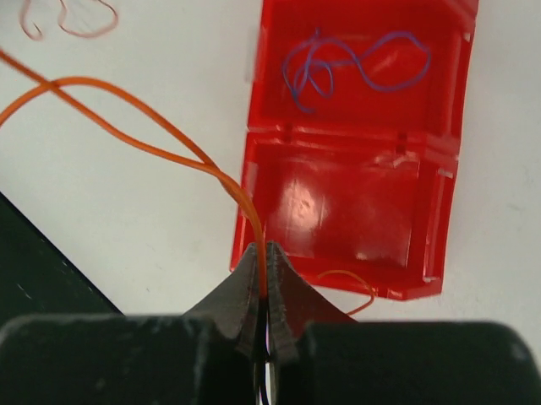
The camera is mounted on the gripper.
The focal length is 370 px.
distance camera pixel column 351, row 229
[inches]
Approximately 14.3 inches.
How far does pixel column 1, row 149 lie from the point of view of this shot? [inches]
Approximately 17.6 inches.
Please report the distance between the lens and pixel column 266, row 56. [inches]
Approximately 12.1 inches.
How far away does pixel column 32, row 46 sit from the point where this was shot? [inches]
Approximately 17.3 inches.
